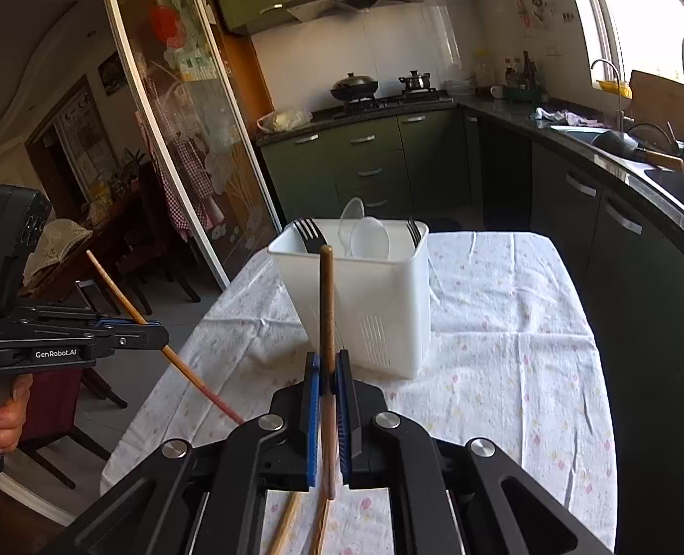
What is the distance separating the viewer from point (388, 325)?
0.269 m

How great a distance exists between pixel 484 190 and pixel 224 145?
4.673 feet

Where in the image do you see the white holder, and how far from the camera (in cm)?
[365, 304], 26.4 cm

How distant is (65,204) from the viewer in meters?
2.648

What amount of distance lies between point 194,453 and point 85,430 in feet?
6.369

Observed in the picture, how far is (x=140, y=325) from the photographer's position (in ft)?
0.593

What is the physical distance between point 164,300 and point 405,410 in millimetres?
2233

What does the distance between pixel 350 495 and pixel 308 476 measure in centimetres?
22.2

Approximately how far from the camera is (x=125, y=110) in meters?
2.049

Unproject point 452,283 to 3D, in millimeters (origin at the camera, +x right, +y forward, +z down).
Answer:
(159, 420, 8)

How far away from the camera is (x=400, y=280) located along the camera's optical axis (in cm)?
22.9

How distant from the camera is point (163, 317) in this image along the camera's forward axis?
1845 millimetres

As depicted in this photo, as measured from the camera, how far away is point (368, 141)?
1.712 meters

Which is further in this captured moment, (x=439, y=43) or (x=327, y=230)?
(x=439, y=43)

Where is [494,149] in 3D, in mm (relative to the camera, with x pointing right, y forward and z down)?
(702, 1190, -586)

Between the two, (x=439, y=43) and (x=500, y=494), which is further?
(x=439, y=43)

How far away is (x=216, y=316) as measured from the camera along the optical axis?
0.489 metres

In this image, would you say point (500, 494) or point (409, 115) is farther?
point (409, 115)

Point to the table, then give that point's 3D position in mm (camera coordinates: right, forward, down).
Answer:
(499, 349), at (179, 307, 79)
